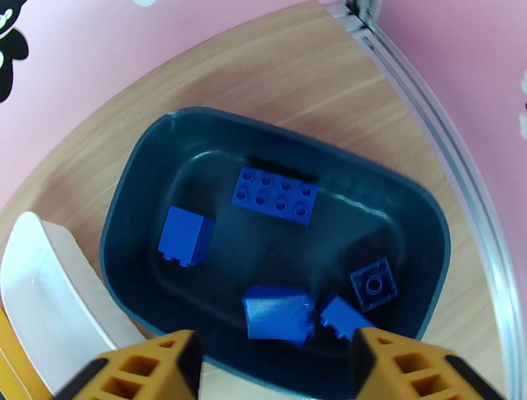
fingers to the blue brick located at x=374, y=283 how far
Spell it out.
Answer: five inches
After a 3 inches push forward along its pointing axis, is the end effector still shy of the blue lego located at x=275, y=195?
Answer: yes
